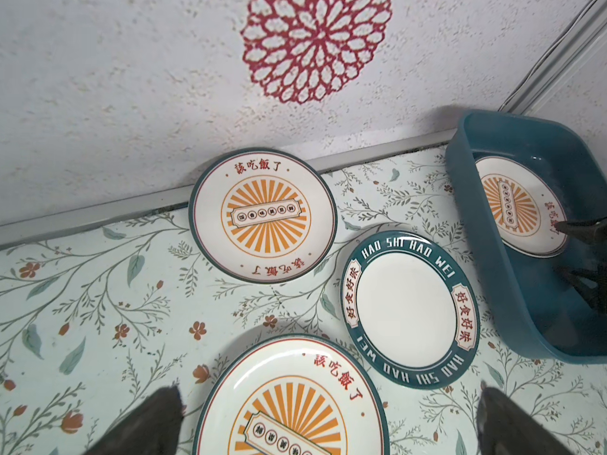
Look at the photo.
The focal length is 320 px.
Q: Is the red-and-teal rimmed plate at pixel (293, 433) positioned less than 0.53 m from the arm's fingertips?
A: Yes.
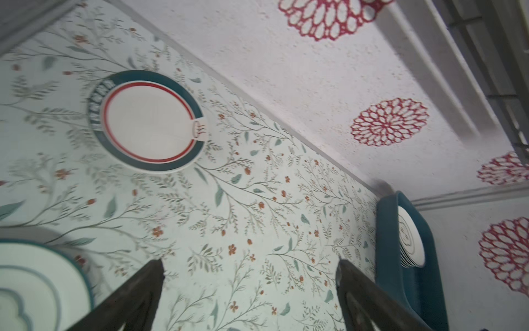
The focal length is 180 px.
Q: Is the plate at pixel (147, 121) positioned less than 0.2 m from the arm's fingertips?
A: No.
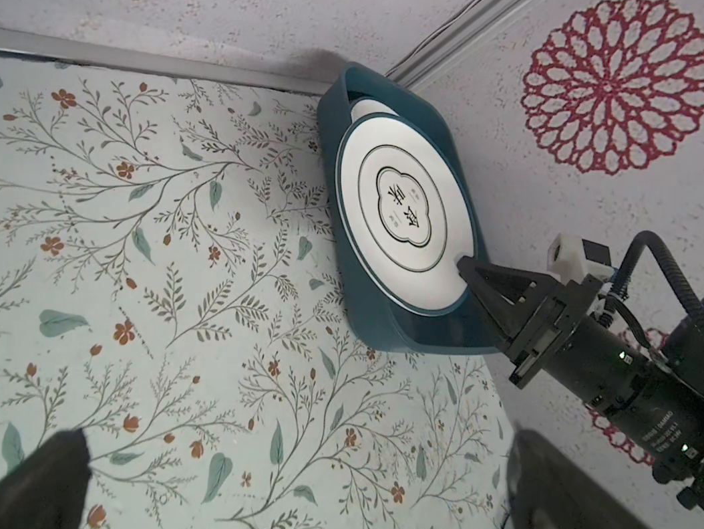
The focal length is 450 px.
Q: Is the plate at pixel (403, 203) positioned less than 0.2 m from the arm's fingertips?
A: No.
